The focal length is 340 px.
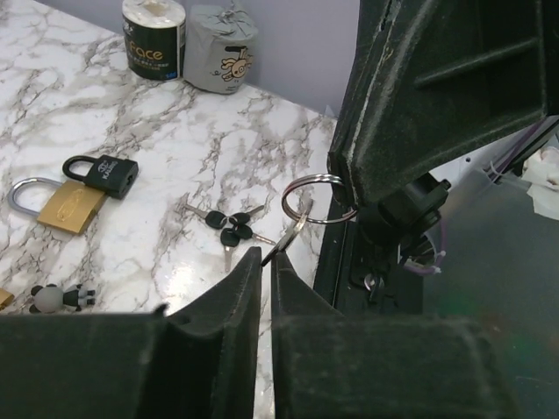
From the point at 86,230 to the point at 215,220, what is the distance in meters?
0.16

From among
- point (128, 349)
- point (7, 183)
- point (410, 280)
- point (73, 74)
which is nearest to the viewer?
point (128, 349)

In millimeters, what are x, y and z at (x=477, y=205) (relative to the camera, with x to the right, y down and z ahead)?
(378, -8, 647)

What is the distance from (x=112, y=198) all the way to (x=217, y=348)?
0.45 m

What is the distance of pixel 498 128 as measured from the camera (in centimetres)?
10.9

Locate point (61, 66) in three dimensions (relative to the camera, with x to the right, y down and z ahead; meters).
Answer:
(-0.364, -0.240, 0.574)

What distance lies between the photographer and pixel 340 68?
0.66 metres

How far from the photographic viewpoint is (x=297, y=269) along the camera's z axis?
1.543 ft

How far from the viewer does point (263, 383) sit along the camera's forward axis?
37.4 cm

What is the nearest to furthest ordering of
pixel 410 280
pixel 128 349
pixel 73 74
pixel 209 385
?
pixel 128 349
pixel 209 385
pixel 410 280
pixel 73 74

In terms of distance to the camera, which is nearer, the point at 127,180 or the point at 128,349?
the point at 128,349

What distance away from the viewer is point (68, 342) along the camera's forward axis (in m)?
0.03

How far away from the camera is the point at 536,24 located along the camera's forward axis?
102 millimetres

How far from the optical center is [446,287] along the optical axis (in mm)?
516

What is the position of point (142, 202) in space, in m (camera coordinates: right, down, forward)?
(-0.185, -0.010, 0.465)

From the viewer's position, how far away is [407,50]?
8.8 centimetres

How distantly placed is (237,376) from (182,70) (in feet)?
2.07

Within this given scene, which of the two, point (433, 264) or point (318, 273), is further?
point (433, 264)

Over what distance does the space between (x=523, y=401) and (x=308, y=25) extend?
685 millimetres

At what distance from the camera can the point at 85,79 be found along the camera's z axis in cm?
57.0

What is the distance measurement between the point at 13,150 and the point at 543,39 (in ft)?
1.85

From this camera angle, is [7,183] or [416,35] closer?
[416,35]

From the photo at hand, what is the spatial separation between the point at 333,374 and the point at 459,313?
548mm
